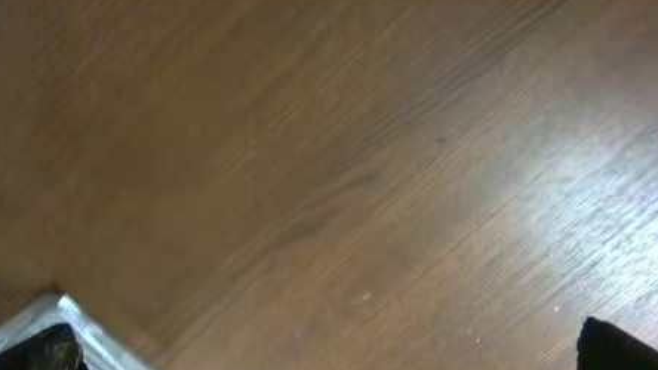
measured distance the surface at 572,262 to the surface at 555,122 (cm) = 10.0
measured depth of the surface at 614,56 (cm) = 31.2
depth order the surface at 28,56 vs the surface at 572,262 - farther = surface at 572,262
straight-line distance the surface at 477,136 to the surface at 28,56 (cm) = 29.2
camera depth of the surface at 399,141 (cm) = 31.6
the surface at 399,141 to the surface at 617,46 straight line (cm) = 15.1
